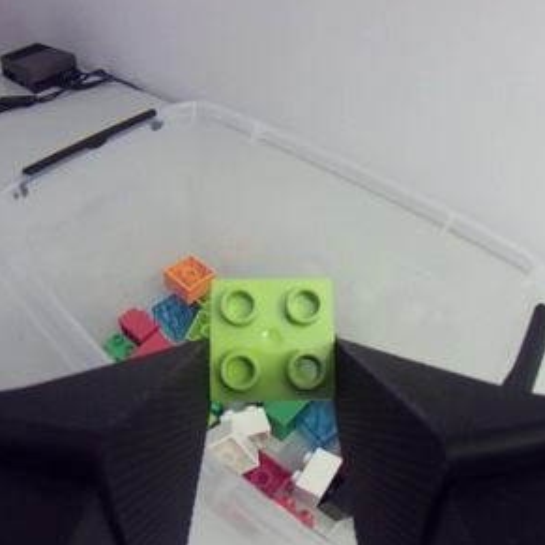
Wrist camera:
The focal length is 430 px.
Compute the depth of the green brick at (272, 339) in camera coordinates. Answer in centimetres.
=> 10.0 centimetres
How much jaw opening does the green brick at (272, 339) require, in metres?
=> 0.030 metres
